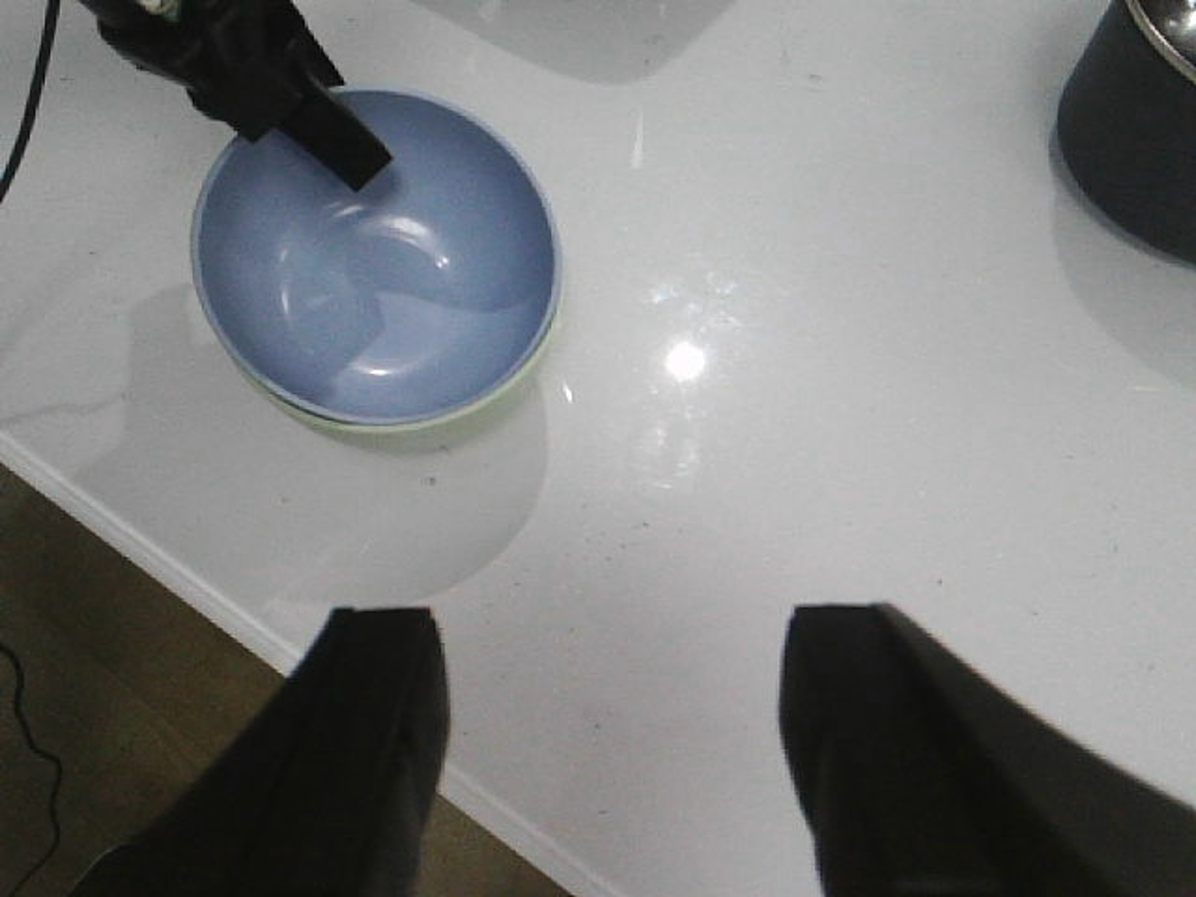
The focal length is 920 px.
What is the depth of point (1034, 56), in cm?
51.6
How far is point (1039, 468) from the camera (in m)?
0.394
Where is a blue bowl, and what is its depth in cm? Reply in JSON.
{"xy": [387, 303], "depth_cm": 40.1}
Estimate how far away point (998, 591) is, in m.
0.368
